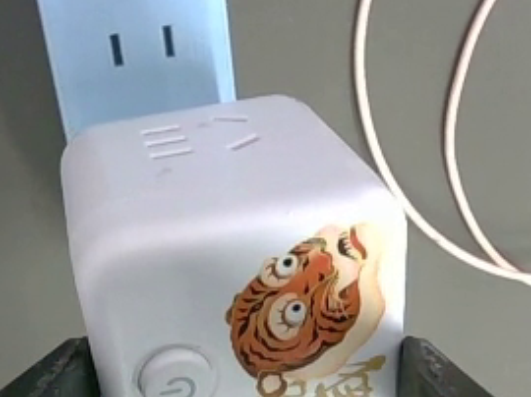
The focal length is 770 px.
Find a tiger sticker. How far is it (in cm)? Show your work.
Position in the image: (313, 307)
Edges: (236, 353), (378, 272)
Span in the image = √((378 − 236)² + (353 − 272)²) = 163 px
True span ≈ 2.8 cm
Distance from the camera = focal length × true span ÷ span in the image = 770 × 2.8 ÷ 163 = 13.2 cm
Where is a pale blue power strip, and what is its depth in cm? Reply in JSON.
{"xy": [128, 4], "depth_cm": 17.8}
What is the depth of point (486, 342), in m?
0.300
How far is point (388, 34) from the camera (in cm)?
23.1
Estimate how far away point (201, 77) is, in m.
0.192
